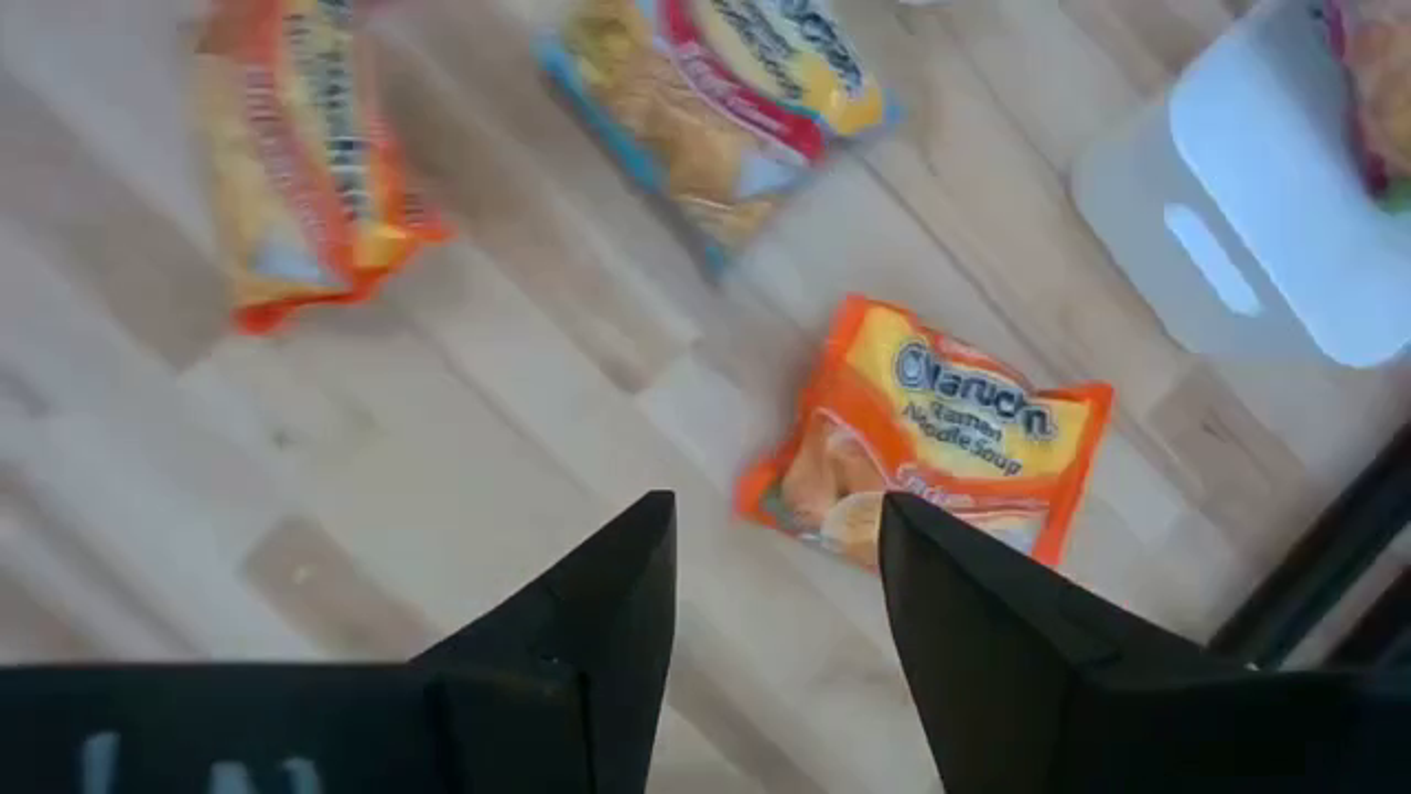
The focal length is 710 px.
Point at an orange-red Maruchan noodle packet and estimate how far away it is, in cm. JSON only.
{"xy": [929, 422], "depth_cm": 30.5}
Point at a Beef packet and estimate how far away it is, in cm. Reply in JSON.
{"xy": [722, 89], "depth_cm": 29.6}
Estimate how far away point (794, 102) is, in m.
0.300
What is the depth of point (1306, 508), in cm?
35.8
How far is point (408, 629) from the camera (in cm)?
31.7
